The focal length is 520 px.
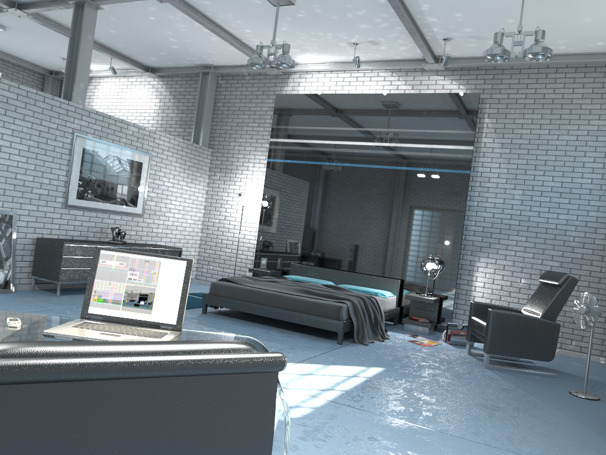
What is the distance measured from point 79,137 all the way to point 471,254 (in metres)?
5.72

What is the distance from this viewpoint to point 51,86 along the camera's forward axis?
11.6m

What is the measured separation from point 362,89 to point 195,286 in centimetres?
442

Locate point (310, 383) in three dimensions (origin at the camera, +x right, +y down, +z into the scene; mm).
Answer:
(63, 1223, 4115)

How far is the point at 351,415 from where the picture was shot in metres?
3.50

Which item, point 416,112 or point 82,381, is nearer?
point 82,381

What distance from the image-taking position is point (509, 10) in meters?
6.02

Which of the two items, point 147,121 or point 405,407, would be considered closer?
point 405,407

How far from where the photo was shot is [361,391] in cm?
407

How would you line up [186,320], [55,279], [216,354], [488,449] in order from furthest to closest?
[55,279]
[186,320]
[488,449]
[216,354]

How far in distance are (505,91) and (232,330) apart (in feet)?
16.8

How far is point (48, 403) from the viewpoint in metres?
0.61

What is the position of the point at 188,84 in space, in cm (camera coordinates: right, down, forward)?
(-221, -276, 1013)

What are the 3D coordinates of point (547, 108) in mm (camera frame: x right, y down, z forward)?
(3402, -1658, 7296)

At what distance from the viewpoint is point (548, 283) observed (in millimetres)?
5866

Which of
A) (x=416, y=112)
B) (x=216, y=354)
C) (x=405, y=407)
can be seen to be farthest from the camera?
(x=416, y=112)

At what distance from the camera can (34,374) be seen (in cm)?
58

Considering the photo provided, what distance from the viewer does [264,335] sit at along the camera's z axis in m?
5.74

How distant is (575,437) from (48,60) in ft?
36.3

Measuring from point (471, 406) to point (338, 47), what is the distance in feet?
18.5

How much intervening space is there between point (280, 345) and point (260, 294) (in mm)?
1068

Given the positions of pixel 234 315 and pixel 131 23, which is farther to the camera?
pixel 131 23

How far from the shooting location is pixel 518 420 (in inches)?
151
